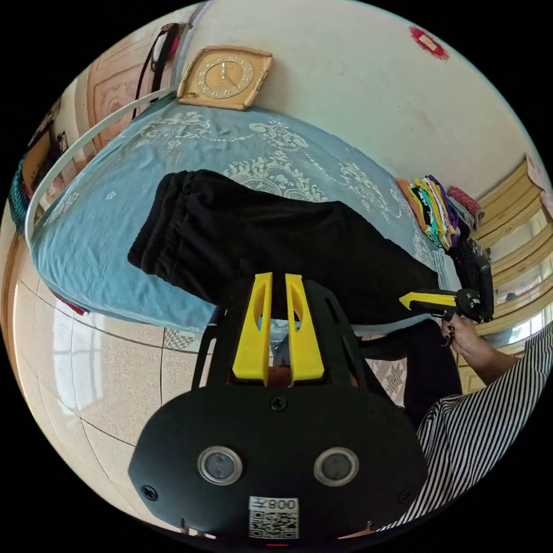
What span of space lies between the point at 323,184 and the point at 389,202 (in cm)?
52.3

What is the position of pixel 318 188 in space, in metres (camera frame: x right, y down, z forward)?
(0.143, -0.341, 0.526)

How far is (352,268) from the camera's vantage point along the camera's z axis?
424 millimetres

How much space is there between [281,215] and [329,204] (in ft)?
0.626

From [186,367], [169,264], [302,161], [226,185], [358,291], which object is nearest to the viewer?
[169,264]

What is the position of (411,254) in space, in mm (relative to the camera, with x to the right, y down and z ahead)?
(660, -135, 644)

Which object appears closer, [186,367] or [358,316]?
[358,316]

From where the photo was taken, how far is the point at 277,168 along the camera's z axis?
490 mm

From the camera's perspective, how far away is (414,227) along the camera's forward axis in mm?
801

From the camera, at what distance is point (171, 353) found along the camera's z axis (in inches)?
31.00

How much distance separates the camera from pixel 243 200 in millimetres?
350

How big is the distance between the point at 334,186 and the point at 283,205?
0.332 metres

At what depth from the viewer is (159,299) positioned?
0.843 feet

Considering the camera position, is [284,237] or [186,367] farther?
[186,367]

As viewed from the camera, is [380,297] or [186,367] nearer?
[380,297]

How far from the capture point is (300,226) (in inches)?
15.87

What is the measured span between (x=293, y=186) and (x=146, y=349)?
3.787 feet

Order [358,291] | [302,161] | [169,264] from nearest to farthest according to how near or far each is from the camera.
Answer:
[169,264] → [358,291] → [302,161]

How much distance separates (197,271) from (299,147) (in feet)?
2.466

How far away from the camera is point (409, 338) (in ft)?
1.880

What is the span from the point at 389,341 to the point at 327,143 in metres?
1.205

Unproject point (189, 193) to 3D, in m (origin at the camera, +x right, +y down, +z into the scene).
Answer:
(-0.184, -0.181, 0.275)

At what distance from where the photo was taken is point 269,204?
38.7 cm
